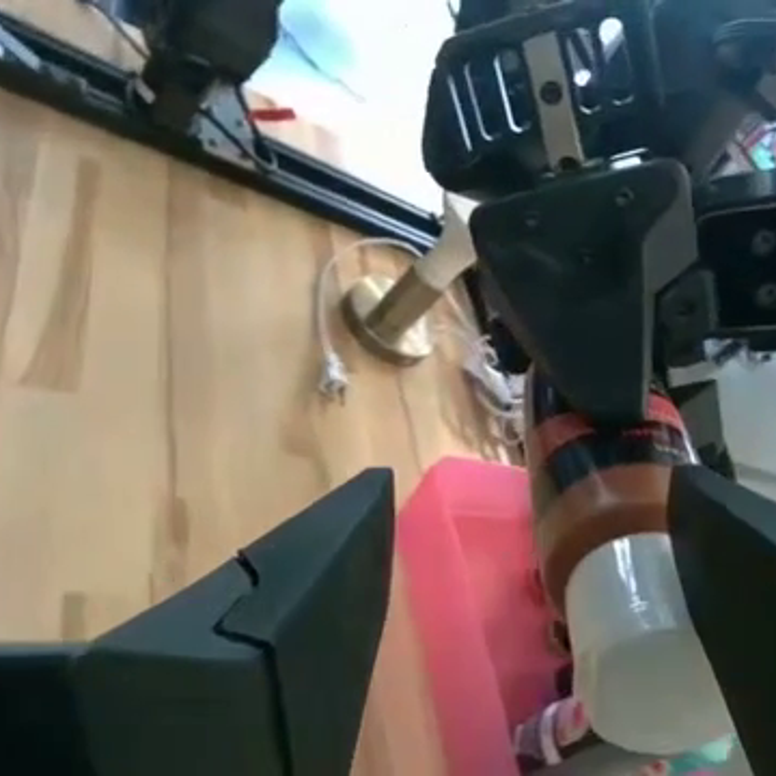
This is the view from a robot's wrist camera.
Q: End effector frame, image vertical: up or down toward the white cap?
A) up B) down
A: B
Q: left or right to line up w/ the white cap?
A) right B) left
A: A
